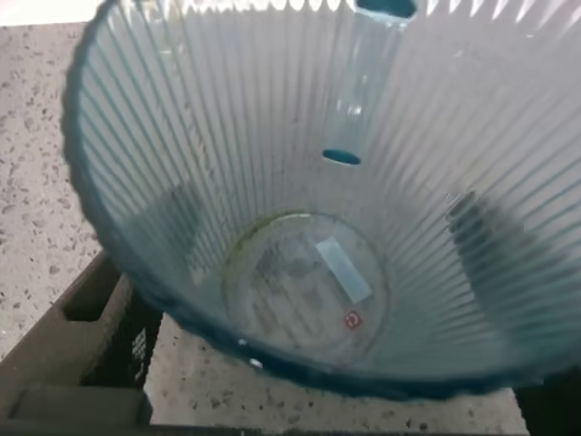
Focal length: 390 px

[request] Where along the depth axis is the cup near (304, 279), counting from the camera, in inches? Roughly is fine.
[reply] 6
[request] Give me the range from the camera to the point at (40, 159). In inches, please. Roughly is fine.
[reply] 7
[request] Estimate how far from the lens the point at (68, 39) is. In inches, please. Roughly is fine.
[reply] 8
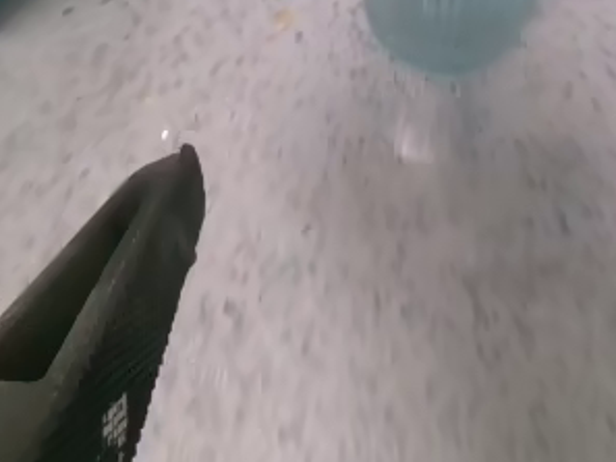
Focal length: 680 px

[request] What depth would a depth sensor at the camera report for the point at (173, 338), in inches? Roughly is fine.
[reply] 11
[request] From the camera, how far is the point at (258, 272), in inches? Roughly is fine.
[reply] 11
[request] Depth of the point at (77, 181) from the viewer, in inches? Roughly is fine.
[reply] 12
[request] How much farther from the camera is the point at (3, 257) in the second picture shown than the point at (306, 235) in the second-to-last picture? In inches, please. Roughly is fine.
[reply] 5
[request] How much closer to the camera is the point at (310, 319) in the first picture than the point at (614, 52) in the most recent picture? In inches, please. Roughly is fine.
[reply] 5
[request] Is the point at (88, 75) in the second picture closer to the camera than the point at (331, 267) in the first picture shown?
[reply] No
